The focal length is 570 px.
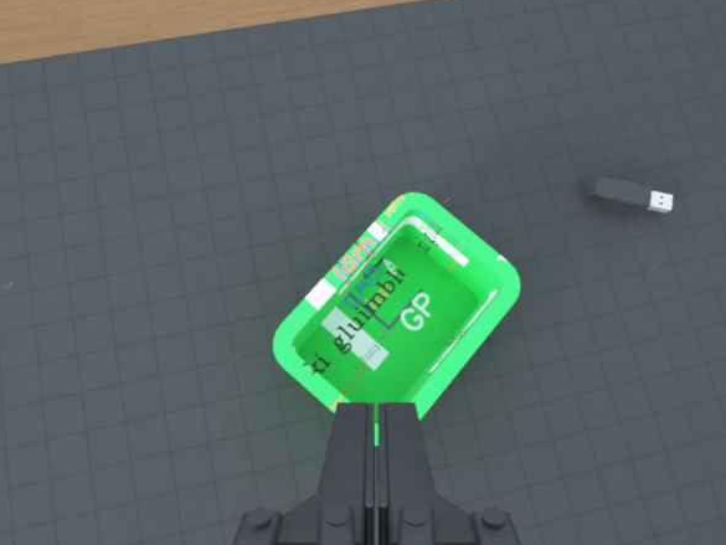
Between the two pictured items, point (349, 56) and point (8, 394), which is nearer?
point (8, 394)

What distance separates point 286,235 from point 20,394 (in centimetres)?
13.8

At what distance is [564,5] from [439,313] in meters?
0.191

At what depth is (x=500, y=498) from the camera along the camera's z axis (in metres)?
0.260

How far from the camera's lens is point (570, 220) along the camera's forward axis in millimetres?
291

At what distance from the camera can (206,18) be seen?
125.4cm

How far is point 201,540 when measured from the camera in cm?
25.0

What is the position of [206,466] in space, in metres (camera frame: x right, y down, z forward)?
(-0.069, 0.086, 0.257)

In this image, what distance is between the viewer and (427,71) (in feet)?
1.005

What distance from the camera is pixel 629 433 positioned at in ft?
0.882

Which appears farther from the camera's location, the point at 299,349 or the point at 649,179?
the point at 649,179

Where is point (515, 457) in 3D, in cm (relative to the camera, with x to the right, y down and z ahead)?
(7.1, 8.5, 26.4)

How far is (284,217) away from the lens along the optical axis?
0.284 metres

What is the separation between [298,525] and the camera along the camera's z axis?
11.2 centimetres

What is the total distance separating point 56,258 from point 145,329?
0.055 m

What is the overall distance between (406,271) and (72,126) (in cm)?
18.1

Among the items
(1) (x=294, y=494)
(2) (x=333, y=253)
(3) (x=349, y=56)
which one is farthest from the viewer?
(3) (x=349, y=56)
